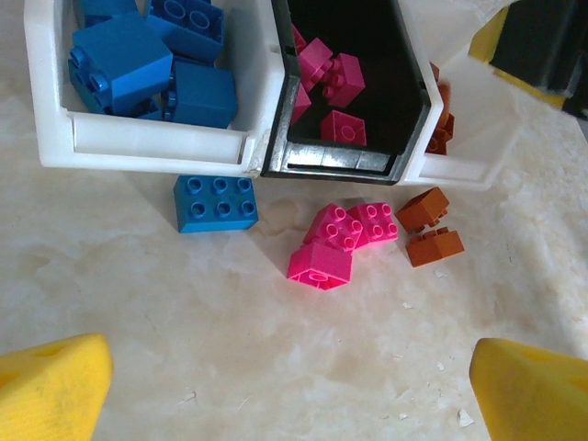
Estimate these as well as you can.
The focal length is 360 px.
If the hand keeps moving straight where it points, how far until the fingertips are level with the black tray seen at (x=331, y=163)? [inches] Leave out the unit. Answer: 7
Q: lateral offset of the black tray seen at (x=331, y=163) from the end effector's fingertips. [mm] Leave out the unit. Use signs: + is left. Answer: -28
